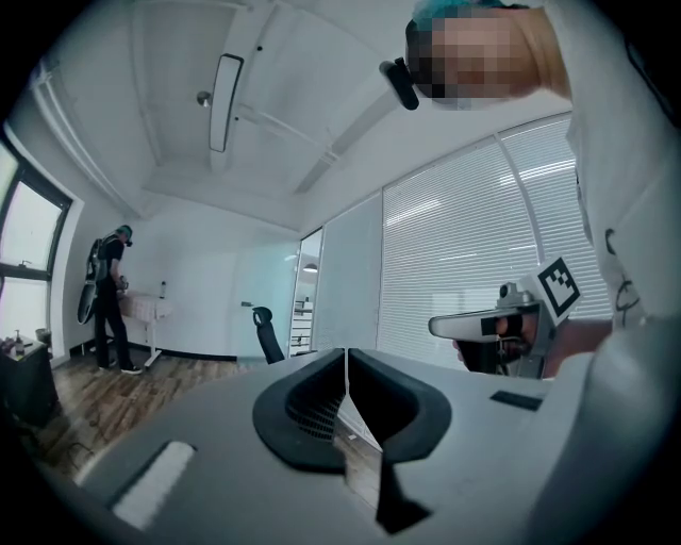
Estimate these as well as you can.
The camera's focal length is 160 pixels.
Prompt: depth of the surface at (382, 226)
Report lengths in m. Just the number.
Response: 1.48

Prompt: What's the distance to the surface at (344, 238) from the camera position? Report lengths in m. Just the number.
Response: 1.93

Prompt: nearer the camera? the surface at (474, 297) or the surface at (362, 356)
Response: surface at (362, 356)

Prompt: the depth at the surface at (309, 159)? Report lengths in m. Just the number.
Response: 2.37

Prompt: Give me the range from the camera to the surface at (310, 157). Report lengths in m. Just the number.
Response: 2.32

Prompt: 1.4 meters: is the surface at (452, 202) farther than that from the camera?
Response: no

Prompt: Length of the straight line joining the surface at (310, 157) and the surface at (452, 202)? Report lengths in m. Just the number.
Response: 2.36

